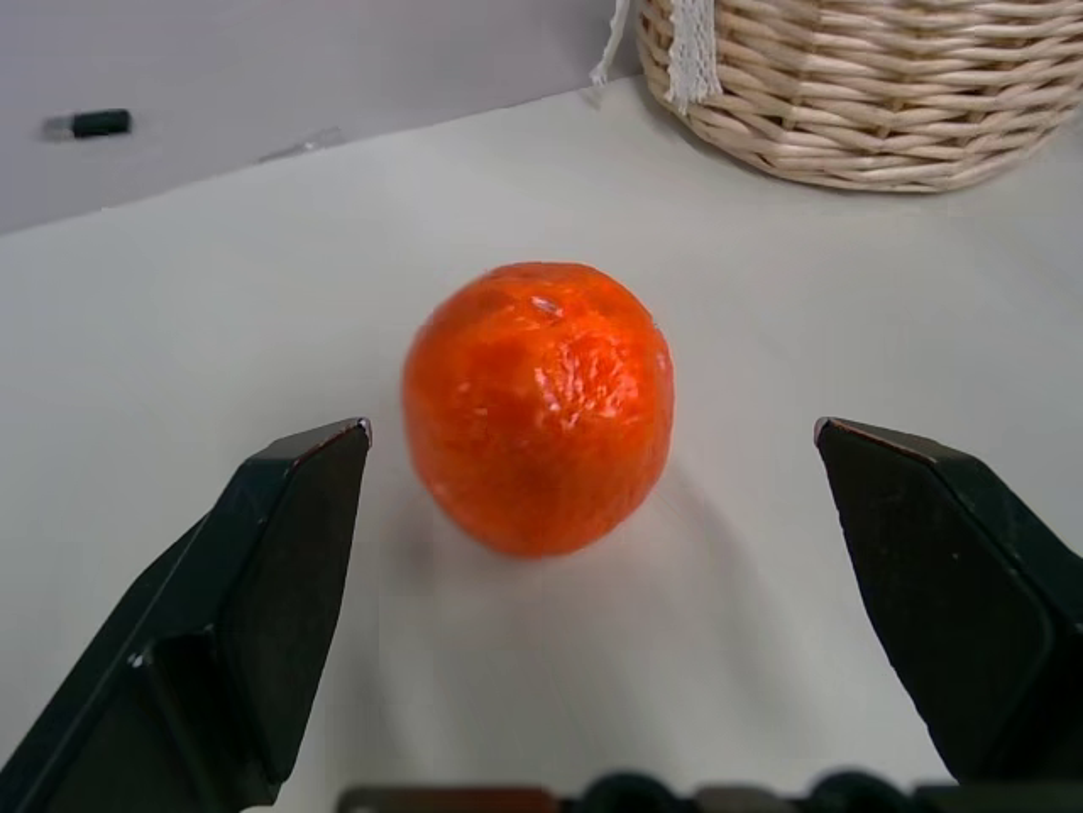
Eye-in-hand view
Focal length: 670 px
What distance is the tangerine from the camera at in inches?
approx. 5.4 inches
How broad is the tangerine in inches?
approx. 2.4 inches
